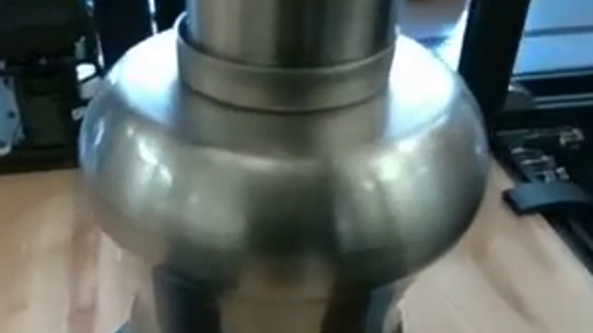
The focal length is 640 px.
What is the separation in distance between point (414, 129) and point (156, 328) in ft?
0.119

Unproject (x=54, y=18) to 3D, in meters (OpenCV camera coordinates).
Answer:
(-0.178, -0.109, 0.460)

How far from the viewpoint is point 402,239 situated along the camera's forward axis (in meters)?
0.064

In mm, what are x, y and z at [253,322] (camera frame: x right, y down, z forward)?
(-5, 16, 66)

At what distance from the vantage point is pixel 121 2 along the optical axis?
30.16 inches

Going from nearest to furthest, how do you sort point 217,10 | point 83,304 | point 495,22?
1. point 217,10
2. point 83,304
3. point 495,22

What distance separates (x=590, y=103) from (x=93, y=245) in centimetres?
44.5

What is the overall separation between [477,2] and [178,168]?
50.7 cm

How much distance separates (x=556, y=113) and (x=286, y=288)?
594 millimetres

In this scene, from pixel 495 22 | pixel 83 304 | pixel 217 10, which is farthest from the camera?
pixel 495 22

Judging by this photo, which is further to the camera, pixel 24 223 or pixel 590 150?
pixel 590 150

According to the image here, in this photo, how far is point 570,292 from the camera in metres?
0.430

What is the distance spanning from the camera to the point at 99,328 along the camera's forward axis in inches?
14.96

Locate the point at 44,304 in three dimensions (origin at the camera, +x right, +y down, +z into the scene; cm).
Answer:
(-16.7, 9.0, 39.7)

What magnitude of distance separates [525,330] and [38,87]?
0.393 m

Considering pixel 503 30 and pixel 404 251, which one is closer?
pixel 404 251

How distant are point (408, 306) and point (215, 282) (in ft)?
1.203

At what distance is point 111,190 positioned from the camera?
65 mm

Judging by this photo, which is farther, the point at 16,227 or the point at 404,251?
the point at 16,227

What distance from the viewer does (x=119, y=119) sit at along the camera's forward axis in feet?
0.217

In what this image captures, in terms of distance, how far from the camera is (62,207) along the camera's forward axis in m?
0.490

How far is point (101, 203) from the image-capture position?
0.067 meters

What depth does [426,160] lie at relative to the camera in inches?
2.58
